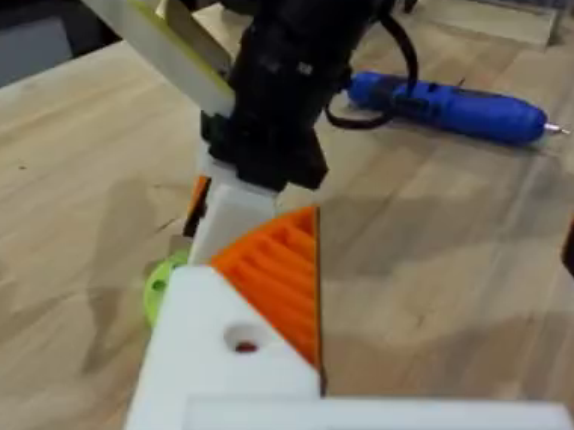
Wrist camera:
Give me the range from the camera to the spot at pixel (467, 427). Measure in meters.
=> around 0.083 meters
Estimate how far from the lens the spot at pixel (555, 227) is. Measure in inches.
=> around 17.9 inches
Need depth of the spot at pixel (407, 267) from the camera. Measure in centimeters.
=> around 41.5 centimeters
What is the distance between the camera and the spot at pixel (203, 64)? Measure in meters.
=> around 0.275 meters
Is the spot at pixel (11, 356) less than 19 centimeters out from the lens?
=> no
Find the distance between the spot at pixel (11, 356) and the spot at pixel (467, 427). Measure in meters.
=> around 0.338 meters
